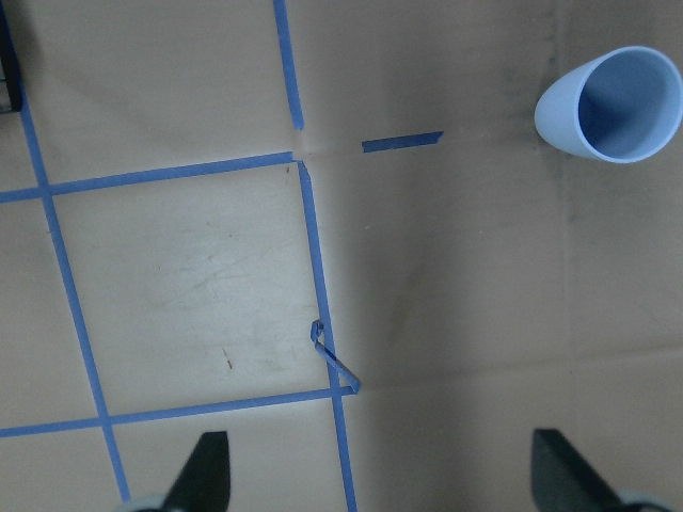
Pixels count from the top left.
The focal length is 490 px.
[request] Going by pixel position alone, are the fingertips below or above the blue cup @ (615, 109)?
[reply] below
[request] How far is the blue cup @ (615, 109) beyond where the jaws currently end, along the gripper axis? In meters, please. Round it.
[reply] 0.27 meters
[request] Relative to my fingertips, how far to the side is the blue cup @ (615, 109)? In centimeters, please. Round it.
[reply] 21 centimeters right
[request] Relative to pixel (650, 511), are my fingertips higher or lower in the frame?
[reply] higher
